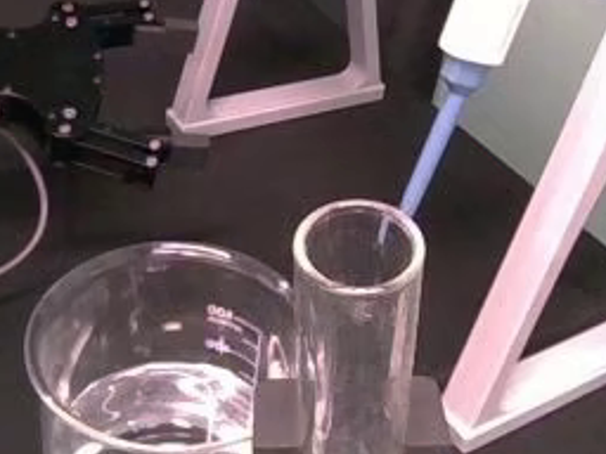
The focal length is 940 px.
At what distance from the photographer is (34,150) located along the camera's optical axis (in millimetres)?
570

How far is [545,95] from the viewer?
39.38 inches

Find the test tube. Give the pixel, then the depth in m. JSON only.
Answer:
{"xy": [351, 348], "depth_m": 0.130}

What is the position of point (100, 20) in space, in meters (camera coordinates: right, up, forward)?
(-0.105, 0.107, 0.471)

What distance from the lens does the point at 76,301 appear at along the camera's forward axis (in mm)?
326

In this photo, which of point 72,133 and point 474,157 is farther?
point 474,157

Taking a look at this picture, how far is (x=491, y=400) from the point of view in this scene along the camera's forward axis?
42.8 centimetres

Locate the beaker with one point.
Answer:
(140, 443)

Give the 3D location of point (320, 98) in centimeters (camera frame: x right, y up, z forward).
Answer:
(1.3, 9.3, 66.4)

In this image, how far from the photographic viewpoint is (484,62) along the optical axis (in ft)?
1.263

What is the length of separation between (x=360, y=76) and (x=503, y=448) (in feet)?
1.050

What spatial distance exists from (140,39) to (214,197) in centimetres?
12.5

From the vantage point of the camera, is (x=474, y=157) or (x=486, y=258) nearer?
(x=486, y=258)

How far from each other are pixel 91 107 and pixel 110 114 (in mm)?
206

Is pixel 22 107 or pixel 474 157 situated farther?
pixel 474 157

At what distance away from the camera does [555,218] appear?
1.243ft

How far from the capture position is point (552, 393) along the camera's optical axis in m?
0.455

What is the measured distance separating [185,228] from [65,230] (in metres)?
0.069

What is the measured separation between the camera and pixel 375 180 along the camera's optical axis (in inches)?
24.00
